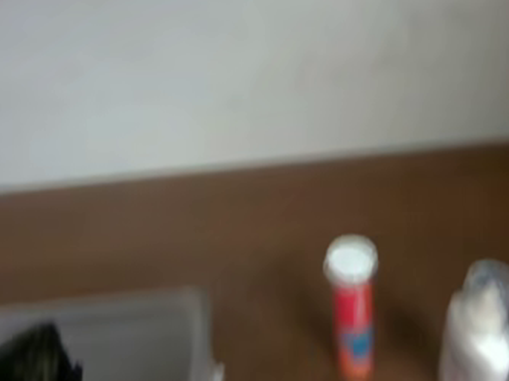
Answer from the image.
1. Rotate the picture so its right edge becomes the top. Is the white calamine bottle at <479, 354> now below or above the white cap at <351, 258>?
Above.
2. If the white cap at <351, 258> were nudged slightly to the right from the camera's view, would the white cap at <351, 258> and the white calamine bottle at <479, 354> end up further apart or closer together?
Closer together.
